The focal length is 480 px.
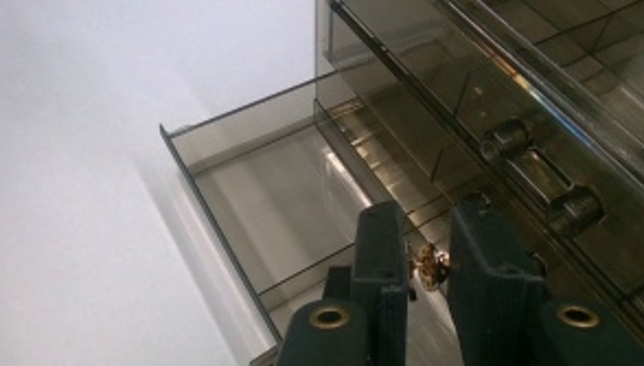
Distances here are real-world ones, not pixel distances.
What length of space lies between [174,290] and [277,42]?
0.505ft

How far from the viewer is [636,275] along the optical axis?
0.348 feet

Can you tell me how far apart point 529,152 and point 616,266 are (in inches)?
1.42

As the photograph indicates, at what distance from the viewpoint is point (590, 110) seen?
0.351 ft

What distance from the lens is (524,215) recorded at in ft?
0.44

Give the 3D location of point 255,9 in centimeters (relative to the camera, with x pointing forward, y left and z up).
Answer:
(29.6, 3.9, 10.3)

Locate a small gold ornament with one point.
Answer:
(430, 266)

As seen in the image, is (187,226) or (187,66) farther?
(187,66)

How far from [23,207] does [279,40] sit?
15.2 cm

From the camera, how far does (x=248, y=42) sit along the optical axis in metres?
0.28

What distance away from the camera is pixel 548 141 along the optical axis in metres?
0.12

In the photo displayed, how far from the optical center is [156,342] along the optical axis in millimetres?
177

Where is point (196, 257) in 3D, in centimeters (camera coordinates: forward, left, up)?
(19.8, 5.0, -3.0)

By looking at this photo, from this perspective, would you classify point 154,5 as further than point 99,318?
Yes

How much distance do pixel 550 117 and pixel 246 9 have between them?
225 mm

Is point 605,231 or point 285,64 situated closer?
point 605,231

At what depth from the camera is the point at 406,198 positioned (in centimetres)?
21.0

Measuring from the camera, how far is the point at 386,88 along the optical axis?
0.18 meters
